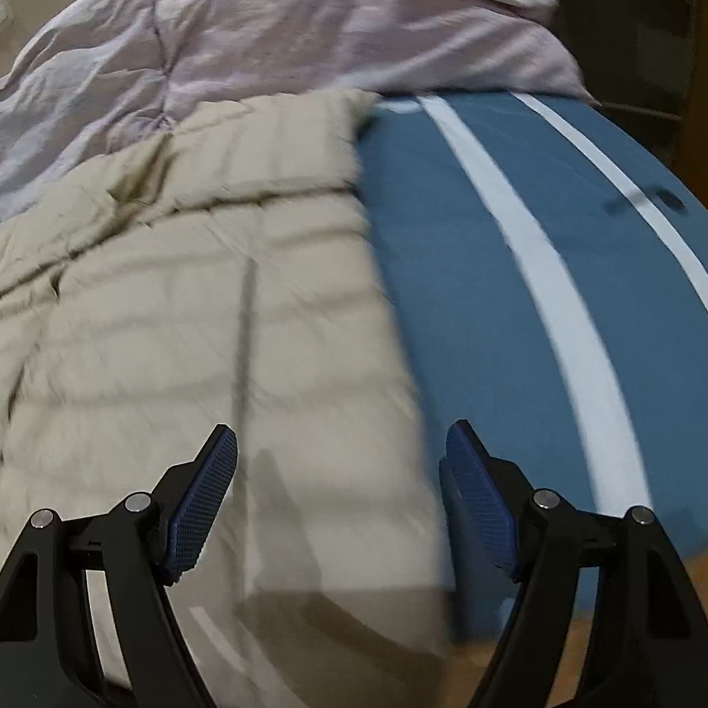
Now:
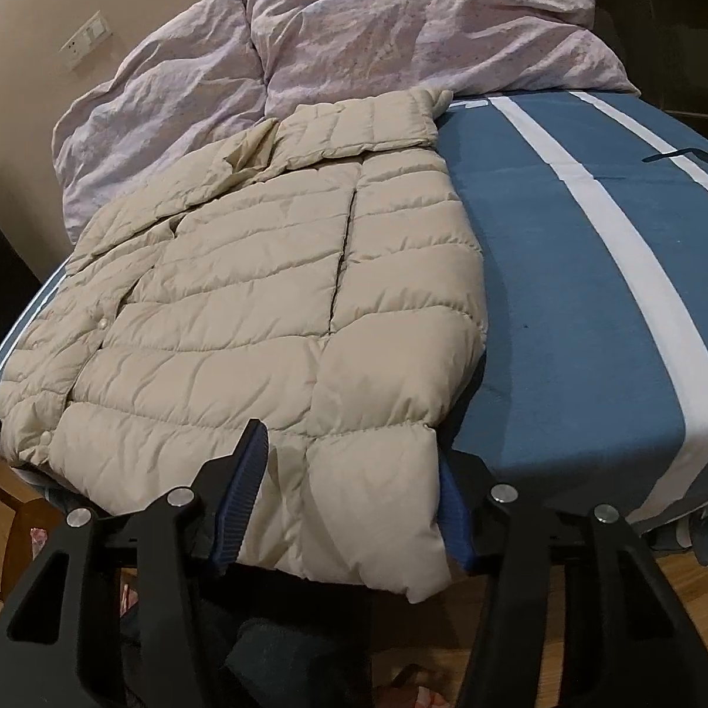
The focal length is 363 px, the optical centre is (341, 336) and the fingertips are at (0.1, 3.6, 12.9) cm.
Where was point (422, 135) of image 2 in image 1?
[338, 173]
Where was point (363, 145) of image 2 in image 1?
[266, 184]
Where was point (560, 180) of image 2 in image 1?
[507, 245]
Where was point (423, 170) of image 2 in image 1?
[338, 230]
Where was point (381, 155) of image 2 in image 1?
[287, 199]
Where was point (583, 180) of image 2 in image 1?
[534, 244]
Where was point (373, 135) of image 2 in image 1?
[279, 169]
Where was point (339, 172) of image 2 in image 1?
[236, 222]
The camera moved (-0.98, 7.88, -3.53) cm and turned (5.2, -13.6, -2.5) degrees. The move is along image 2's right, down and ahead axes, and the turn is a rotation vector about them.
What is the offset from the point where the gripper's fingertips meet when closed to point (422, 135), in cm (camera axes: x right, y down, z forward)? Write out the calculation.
Same point in image 1: (338, 173)
Lens distortion: too large to triangulate
Depth ≈ 25.7 cm
Right of the camera ≈ 6.6 cm
Down from the camera ≈ -16.2 cm
From the fingertips = (right, down, depth) - fingertips = (6.6, -16.2, 25.7) - (0.1, 3.6, 12.9) = (6.5, -19.8, 12.8) cm
Would the fingertips close on that exact spot? no
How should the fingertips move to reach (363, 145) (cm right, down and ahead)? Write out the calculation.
Same point in image 1: (266, 184)
Lens distortion: too large to triangulate
Depth ≈ 27.6 cm
Right of the camera ≈ 1.9 cm
Down from the camera ≈ -16.1 cm
From the fingertips = (right, down, depth) - fingertips = (1.9, -16.1, 27.6) - (0.1, 3.6, 12.9) = (1.8, -19.7, 14.7) cm
Would the fingertips close on that exact spot? no
